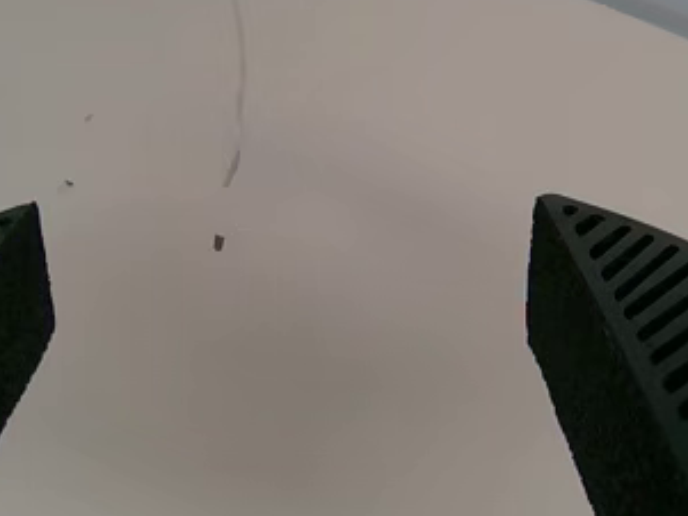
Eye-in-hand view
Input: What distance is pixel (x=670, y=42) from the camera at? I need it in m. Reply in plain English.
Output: The depth is 0.50 m.
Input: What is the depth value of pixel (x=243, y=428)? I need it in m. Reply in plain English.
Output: Around 0.30 m.
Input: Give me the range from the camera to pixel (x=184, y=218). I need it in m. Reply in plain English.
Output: Close to 0.33 m.
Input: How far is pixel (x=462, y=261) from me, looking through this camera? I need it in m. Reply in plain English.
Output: I'd estimate 0.37 m.
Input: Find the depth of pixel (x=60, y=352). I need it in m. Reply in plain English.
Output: Roughly 0.29 m.
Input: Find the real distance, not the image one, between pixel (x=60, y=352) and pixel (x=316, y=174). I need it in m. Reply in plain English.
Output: Around 0.13 m.
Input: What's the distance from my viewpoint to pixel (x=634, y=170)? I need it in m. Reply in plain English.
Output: 0.43 m, roughly.
